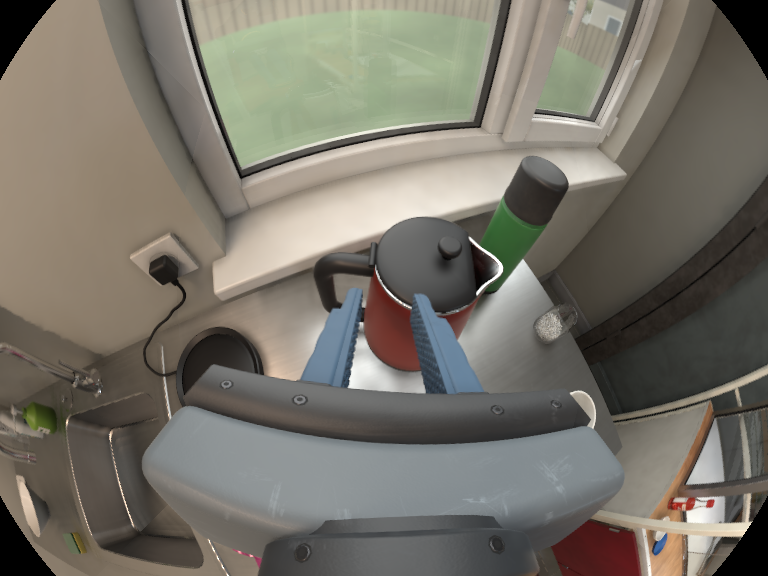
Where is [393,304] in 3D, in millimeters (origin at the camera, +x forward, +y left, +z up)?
(256, -9, -16)

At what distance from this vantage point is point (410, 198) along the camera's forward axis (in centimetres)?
41.9

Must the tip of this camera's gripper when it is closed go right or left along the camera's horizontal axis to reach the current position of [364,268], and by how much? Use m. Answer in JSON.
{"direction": "left", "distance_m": 0.023}

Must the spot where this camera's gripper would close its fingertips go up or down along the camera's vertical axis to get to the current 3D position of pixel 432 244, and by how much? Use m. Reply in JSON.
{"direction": "up", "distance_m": 0.058}

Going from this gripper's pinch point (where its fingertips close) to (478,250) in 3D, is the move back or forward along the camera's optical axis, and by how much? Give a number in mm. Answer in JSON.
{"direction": "forward", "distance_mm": 74}

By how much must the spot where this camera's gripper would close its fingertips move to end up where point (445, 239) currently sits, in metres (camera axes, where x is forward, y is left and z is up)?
(0.036, -0.056, 0.060)

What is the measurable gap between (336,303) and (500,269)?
0.227 m

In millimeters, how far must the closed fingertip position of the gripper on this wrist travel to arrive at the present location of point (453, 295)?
70

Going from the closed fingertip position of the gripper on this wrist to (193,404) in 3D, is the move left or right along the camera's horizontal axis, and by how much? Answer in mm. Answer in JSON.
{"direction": "left", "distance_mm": 57}

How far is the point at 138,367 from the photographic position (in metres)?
0.366

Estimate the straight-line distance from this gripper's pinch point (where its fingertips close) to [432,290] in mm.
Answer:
55

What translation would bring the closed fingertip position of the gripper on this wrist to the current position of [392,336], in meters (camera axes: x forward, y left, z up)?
(0.099, -0.008, -0.043)

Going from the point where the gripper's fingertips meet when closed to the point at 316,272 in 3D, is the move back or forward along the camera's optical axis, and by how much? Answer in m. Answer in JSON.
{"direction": "forward", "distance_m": 0.080}

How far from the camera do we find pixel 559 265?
1.444 m

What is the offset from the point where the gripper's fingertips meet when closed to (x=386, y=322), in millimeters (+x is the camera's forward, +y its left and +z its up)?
(84, -1, -25)

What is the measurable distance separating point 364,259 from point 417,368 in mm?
195

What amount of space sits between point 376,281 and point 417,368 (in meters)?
0.177

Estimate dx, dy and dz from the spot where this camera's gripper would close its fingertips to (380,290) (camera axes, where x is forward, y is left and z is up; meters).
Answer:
(0.056, 0.006, 0.011)

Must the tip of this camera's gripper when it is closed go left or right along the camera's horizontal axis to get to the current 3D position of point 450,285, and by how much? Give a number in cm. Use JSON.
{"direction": "right", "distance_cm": 6.0}

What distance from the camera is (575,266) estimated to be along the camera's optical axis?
1.315 meters
